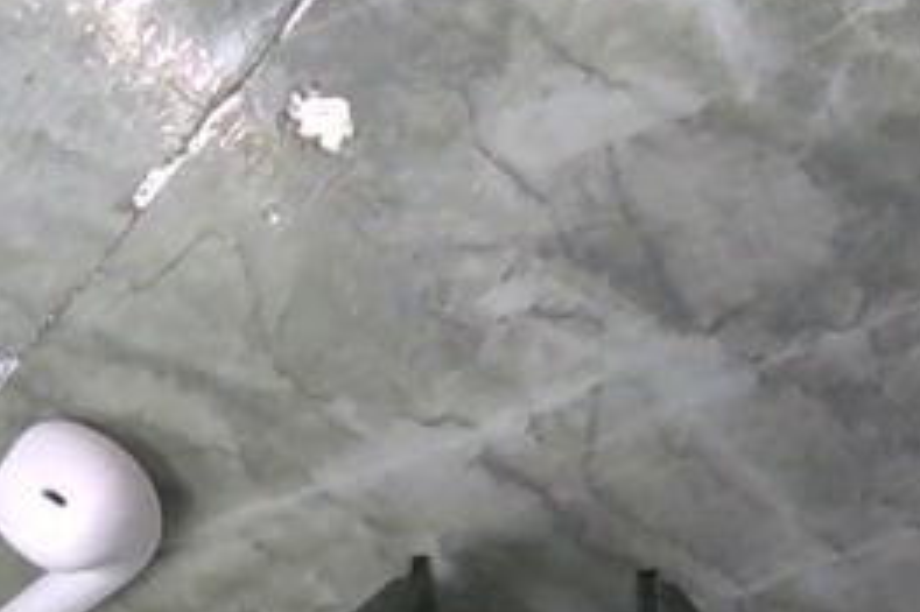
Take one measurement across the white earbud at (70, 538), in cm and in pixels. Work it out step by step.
Physical size ≈ 1.6 cm
Opposite edges: (5, 538), (159, 538)
Size in pixels = 159 - 5 = 154 px
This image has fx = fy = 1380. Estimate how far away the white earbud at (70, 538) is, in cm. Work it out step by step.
Distance = focal length * physical size / size in pixels = 1380 * 1.6 / 154 = 14.3 cm
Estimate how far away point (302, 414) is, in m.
0.15
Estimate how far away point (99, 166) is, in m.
0.14
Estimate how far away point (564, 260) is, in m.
0.14
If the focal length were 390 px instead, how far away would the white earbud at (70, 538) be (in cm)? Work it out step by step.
Distance = focal length * physical size / size in pixels = 390 * 1.6 / 154 = 4.1 cm
